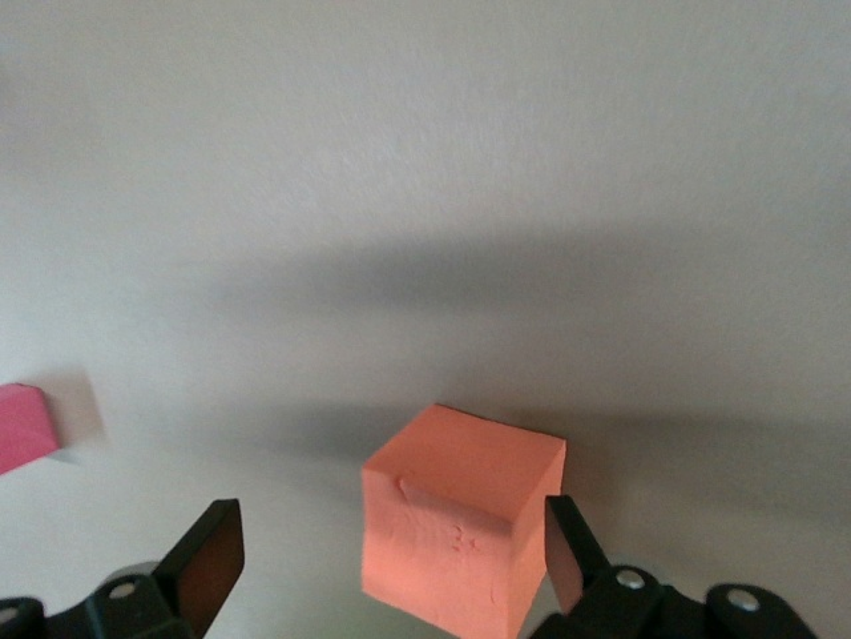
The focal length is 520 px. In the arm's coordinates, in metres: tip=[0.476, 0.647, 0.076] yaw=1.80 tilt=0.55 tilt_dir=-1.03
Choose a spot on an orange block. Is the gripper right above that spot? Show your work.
Orange block: pixel (459, 526)
Spot straight below the gripper: (403, 500)
Offset right in the picture ≈ 0.021 m
Offset up in the picture ≈ -0.003 m
Picture right, in the arm's axes = (cos(yaw), sin(yaw)) = (cos(1.80), sin(1.80)) = (-0.227, 0.974)
Picture up, in the arm's axes = (-sin(yaw), cos(yaw)) = (-0.974, -0.227)
Move = offset right · picture right + offset up · picture up = 0.021 · (-0.227, 0.974) + (-0.003) · (-0.974, -0.227) = (-0.002, 0.021) m
Goal = tip + move = (0.476, 0.647) + (-0.002, 0.021) = (0.474, 0.668) m
Distance to move = √((-0.002)² + 0.021²) = 0.021 m
Lined up (within 0.02 m)? 0.021 ≥ 0.02, so no
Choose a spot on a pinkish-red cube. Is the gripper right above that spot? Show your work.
Pinkish-red cube: pixel (23, 426)
Spot straight below the gripper: (403, 500)
Offset right in the picture ≈ -0.321 m
Offset up in the picture ≈ -0.061 m (as if seen from straight overhead; perspective puts the point's pixel above the landing spot)
Picture right, in the arm's axes = (cos(yaw), sin(yaw)) = (cos(1.80), sin(1.80)) = (-0.227, 0.974)
Picture up, in the arm's axes = (-sin(yaw), cos(yaw)) = (-0.974, -0.227)
Move = offset right · picture right + offset up · picture up = -0.321 · (-0.227, 0.974) + (-0.061) · (-0.974, -0.227) = (0.132, -0.299) m
Goal = tip + move = (0.476, 0.647) + (0.132, -0.299) = (0.608, 0.348) m
Distance to move = √(0.132² + (-0.299)²) = 0.327 m
Lined up (within 0.02 m)? 0.327 ≥ 0.02, so no
